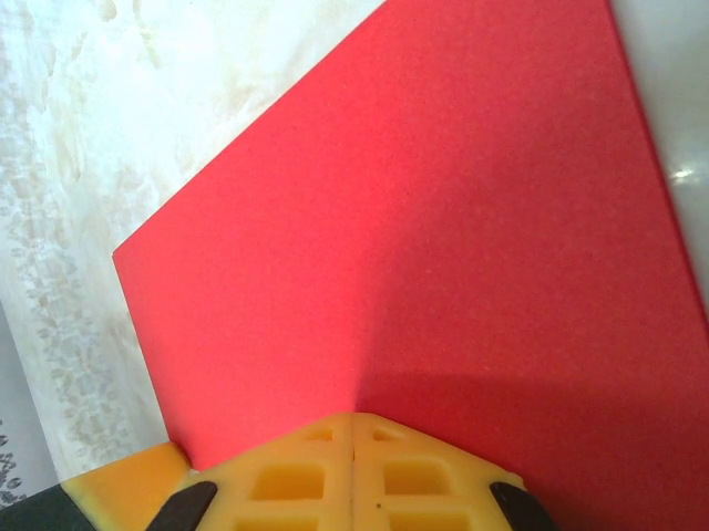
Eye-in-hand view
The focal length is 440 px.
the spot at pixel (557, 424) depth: 6.1cm
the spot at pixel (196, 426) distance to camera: 15.7cm
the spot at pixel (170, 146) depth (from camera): 12.4cm
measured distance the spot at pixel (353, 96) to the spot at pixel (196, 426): 13.3cm
